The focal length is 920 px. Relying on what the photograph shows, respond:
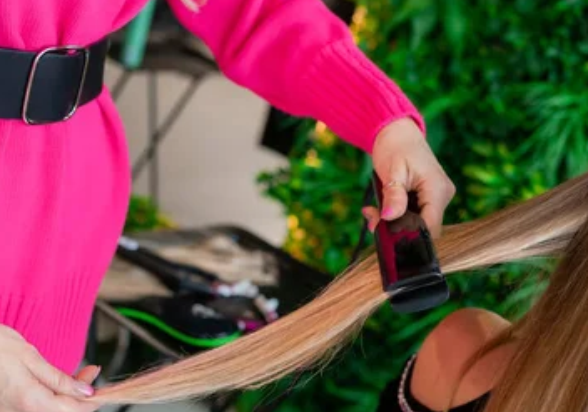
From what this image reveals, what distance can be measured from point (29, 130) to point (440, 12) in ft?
3.90

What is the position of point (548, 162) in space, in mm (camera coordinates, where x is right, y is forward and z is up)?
(523, 1855, 90)

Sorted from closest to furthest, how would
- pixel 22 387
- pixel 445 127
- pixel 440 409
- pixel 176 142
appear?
pixel 22 387 < pixel 440 409 < pixel 445 127 < pixel 176 142

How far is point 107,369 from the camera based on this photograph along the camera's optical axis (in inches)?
101

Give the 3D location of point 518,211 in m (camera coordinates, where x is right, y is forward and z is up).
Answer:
(0.23, 0.92, 0.00)

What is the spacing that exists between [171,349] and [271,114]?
113 centimetres

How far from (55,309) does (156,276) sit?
0.64 meters

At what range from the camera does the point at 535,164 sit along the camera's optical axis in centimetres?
187

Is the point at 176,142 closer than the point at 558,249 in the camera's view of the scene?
No

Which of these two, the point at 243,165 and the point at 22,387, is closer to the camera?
the point at 22,387

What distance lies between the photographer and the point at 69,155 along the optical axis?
994 millimetres

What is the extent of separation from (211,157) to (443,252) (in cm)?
372

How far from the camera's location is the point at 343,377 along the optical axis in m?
2.24

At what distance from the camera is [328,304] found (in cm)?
97

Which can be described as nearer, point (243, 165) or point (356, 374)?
point (356, 374)

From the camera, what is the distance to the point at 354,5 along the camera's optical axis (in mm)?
2270

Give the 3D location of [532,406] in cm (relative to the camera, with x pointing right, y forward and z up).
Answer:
(22, 84, -19)

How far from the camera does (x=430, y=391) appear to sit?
1.06 meters

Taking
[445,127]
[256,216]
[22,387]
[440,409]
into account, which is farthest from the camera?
[256,216]

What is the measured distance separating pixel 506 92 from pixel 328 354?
3.34 ft

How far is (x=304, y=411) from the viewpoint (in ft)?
7.66

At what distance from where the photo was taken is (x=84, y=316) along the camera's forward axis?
1132 mm

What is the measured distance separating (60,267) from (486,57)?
115cm
